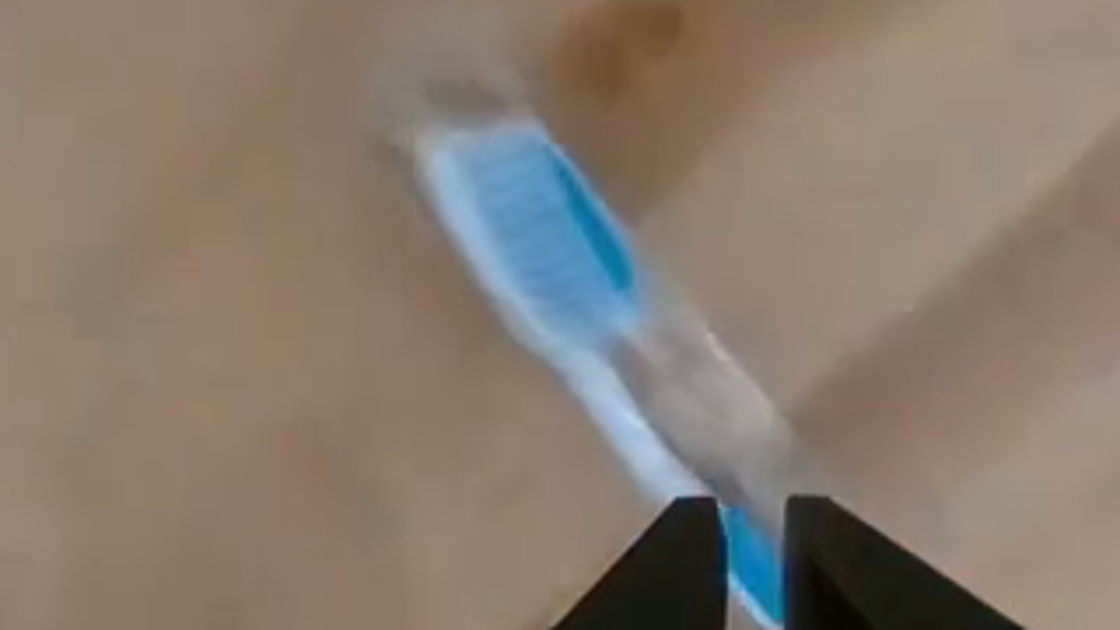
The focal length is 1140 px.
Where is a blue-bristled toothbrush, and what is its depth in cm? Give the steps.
Position in the image: (691, 428)
Edge pixels: (569, 387), (677, 299)
Apparent size = √((677 - 569)² + (387 - 299)²) = 139 px
Real size ≈ 1.9 cm
Distance = focal length · real size / apparent size = 1140 · 1.9 / 139 = 15.6 cm
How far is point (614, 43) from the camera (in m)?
0.136
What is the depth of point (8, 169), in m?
0.128
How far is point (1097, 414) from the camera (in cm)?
17.0
